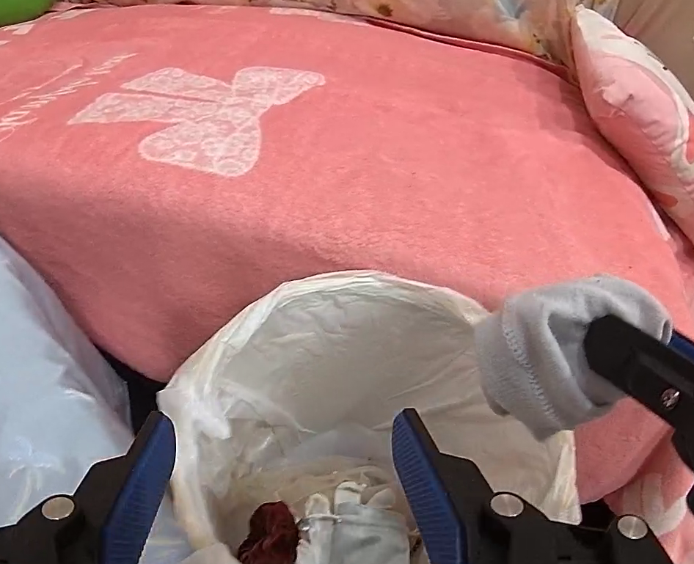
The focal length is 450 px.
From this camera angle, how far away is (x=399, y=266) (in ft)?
1.047

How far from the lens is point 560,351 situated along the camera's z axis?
0.401 ft

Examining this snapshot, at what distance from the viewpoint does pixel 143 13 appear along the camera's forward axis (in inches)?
27.14

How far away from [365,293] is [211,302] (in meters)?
0.131

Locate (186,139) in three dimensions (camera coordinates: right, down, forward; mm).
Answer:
(-137, -127, 364)

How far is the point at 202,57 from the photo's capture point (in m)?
0.533

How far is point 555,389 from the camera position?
0.406 feet

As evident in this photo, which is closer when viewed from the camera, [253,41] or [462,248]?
[462,248]

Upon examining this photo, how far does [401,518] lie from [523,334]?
29.1cm

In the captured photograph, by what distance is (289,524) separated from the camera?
1.071 feet

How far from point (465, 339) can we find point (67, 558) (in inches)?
11.79

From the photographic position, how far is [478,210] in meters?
0.374

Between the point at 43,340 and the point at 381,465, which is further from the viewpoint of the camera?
the point at 381,465

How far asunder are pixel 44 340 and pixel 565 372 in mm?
299

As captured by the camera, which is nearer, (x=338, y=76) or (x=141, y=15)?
(x=338, y=76)

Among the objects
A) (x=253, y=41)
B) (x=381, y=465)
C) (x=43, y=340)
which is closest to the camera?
(x=43, y=340)

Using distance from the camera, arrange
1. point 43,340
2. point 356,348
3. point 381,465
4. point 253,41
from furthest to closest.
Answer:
point 253,41 > point 381,465 > point 356,348 > point 43,340

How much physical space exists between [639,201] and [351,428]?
442 mm

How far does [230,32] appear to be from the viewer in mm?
630

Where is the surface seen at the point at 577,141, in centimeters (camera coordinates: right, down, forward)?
(31.5, -18.8, 53.2)

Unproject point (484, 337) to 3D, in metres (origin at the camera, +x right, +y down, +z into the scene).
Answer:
(0.045, 0.018, 0.141)

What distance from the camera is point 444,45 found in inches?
29.13

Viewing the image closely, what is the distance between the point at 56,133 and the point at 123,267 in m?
0.155
